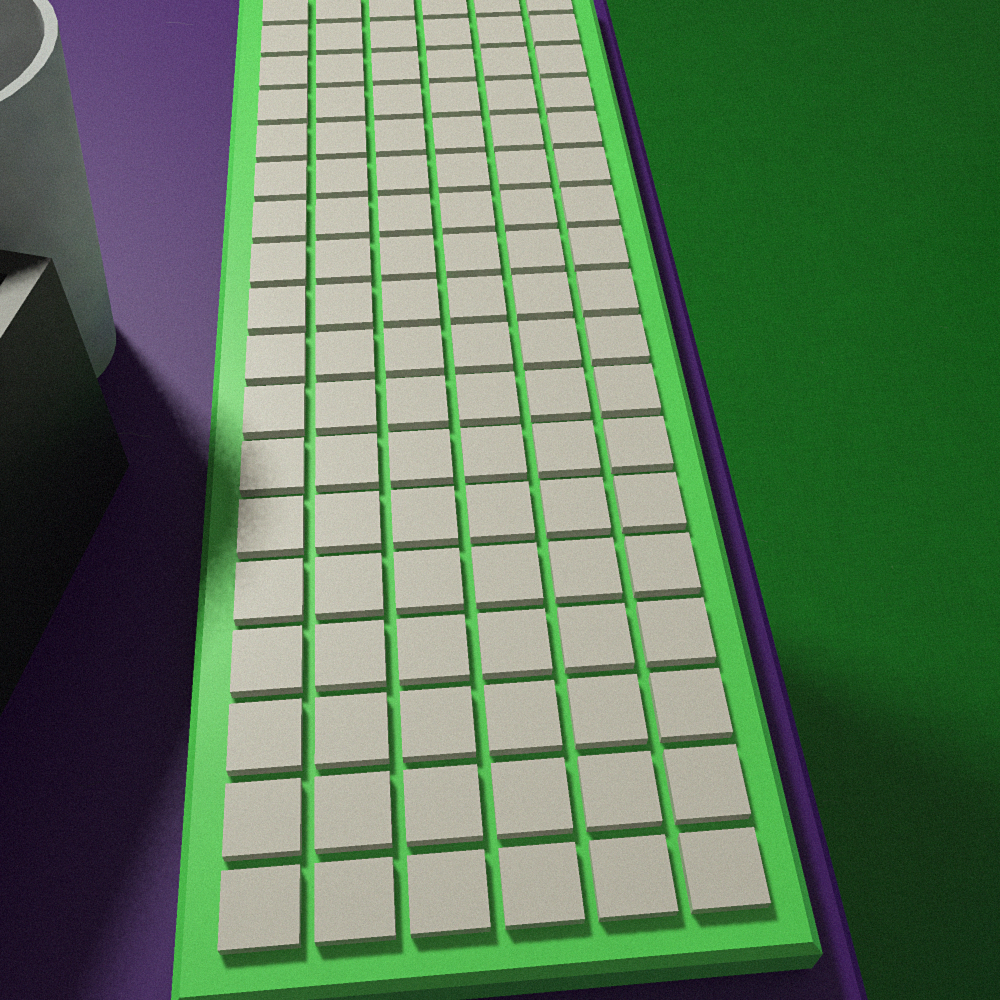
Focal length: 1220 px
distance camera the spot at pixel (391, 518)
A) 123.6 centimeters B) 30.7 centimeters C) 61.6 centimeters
B

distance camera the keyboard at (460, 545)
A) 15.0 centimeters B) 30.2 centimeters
B

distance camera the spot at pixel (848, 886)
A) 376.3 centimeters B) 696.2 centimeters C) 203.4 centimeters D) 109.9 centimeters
D

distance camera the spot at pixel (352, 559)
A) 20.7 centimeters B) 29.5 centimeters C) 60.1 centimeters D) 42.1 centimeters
B

